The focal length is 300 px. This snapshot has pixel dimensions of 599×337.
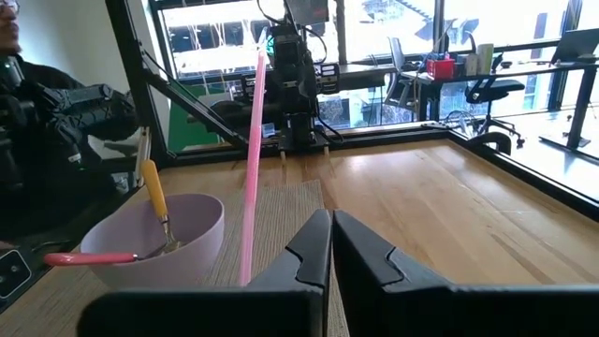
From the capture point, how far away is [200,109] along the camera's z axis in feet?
2.483

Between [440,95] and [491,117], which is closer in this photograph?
[440,95]

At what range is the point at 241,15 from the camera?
3.205 meters

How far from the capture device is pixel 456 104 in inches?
120.52

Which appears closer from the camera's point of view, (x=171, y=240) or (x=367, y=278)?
(x=367, y=278)

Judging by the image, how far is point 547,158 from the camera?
8.693 ft

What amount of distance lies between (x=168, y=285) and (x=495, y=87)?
10.987 feet

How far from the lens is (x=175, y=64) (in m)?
3.353

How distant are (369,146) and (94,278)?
640 millimetres

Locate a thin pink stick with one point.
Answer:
(254, 159)

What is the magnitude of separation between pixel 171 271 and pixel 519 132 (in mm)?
3910

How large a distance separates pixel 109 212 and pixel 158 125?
25.8 centimetres

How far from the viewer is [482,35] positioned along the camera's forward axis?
10.713 feet

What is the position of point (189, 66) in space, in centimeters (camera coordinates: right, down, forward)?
(-126.6, -114.3, 334.4)

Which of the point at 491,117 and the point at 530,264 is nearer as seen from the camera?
the point at 530,264

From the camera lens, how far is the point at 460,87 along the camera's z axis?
300.0cm

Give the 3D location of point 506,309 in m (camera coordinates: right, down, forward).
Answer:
(0.023, 0.016, 0.034)

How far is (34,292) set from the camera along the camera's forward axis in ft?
1.222
